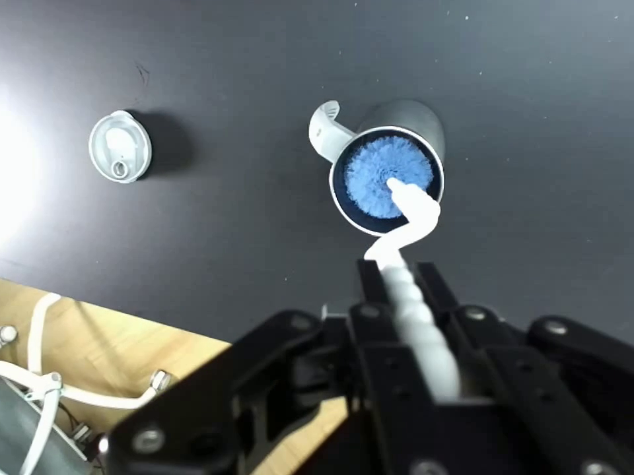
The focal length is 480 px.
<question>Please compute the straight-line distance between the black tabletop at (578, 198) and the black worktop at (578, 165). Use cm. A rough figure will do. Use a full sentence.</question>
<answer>From the black tabletop at (578, 198) to the black worktop at (578, 165) it is 4 centimeters.</answer>
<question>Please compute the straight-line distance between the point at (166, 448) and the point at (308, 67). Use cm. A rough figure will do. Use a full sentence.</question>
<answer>From the point at (166, 448) to the point at (308, 67) it is 55 centimeters.</answer>
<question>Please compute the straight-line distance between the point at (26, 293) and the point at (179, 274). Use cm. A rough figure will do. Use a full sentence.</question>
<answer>From the point at (26, 293) to the point at (179, 274) it is 131 centimeters.</answer>
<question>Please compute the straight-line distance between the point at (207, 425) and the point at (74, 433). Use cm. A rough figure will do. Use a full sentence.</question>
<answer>From the point at (207, 425) to the point at (74, 433) it is 209 centimeters.</answer>
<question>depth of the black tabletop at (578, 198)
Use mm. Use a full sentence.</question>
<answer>The camera is separated from the black tabletop at (578, 198) by 561 millimeters.</answer>
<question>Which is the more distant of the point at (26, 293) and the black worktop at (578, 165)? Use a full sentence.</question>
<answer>Seen from the camera, of the point at (26, 293) and the black worktop at (578, 165) the further one is the point at (26, 293).</answer>
